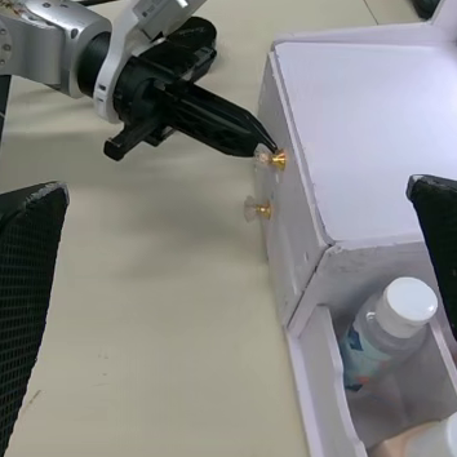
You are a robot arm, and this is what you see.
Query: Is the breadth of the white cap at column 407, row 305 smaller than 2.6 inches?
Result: Yes
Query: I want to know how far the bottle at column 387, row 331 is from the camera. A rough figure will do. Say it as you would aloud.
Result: Nine inches
